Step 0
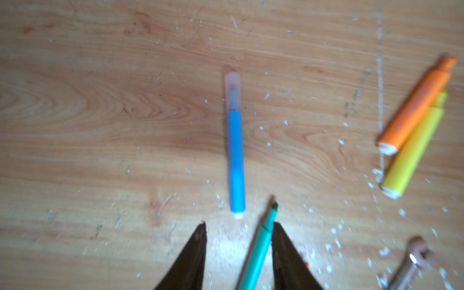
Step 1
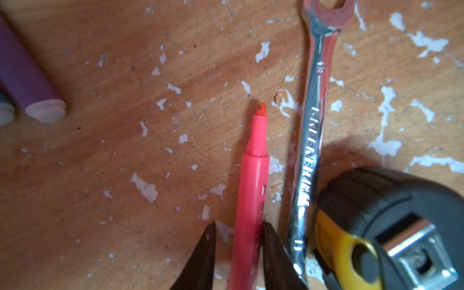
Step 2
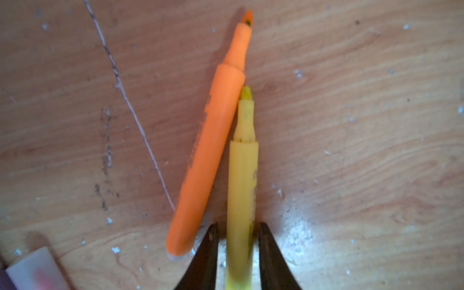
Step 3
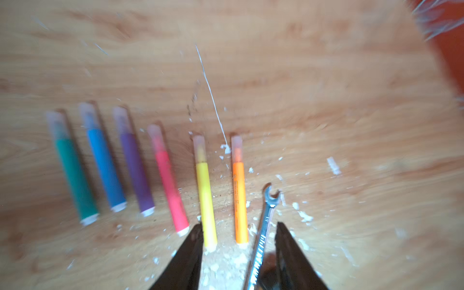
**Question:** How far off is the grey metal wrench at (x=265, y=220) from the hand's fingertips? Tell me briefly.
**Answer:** I estimate 5.5 inches.

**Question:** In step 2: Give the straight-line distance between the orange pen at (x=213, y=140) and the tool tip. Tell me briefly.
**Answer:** Looks like 2.1 inches.

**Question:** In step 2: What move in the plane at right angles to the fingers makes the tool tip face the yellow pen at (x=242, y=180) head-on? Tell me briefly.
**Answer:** It needs 0.2 inches right and 1.4 inches up.

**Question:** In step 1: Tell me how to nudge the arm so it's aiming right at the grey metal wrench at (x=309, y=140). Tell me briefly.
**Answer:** Shift 1.6 inches right and 1.9 inches up.

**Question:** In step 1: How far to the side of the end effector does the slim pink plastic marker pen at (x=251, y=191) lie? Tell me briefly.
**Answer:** Roughly 0.3 inches right.

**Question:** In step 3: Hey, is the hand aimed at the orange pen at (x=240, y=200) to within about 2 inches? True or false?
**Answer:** False

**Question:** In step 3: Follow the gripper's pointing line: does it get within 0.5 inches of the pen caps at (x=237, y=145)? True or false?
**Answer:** False

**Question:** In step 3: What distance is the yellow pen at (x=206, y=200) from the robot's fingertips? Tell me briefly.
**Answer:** roughly 4.7 inches

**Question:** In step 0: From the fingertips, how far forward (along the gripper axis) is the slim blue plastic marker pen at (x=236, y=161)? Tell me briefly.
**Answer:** Around 2.9 inches to go.

